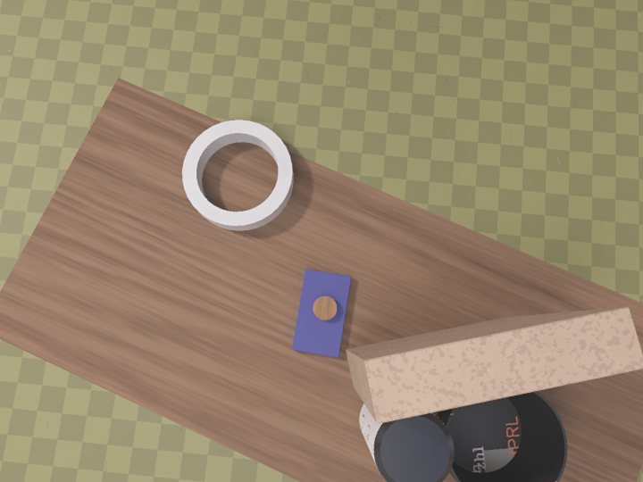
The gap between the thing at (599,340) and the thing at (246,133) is 5.5 inches.
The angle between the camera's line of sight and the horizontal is 80°.
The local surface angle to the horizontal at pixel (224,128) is 0°.
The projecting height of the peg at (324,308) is 0.3 inches.
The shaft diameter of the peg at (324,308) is 0.8 inches.
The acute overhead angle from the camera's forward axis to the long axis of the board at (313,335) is 8°.
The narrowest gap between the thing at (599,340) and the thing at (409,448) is 0.3 inches.
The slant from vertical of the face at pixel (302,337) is 90°.
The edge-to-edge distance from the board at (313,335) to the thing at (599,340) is 0.2 inches.
